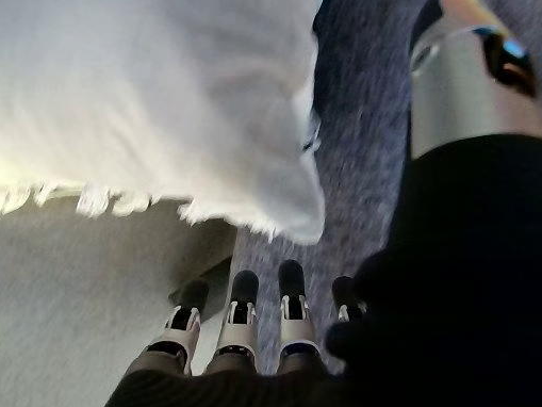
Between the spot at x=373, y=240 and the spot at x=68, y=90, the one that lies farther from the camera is the spot at x=373, y=240.
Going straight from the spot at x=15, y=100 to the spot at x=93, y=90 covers 0.071 m.
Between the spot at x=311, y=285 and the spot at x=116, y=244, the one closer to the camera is the spot at x=311, y=285.
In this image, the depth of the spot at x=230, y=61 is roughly 0.136 m.
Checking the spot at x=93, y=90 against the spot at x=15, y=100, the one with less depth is the spot at x=93, y=90.
